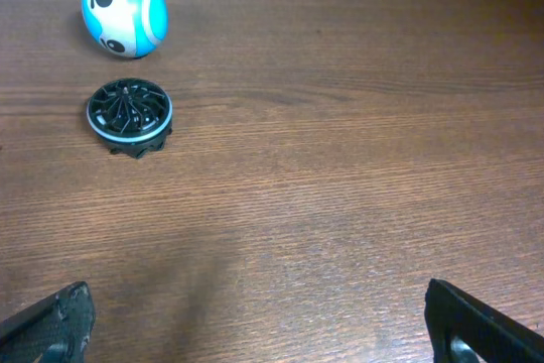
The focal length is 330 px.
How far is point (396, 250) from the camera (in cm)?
21.2
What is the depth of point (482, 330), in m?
0.07
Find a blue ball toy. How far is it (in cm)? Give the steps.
Position in the image: (126, 23)
Edges: (88, 28), (166, 28)
Apparent span = 166 - 88 = 78 px
True span ≈ 5.5 cm
Distance from the camera = focal length · true span / apparent span = 330 · 5.5 / 78 = 23.3 cm
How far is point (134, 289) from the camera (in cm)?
17.7
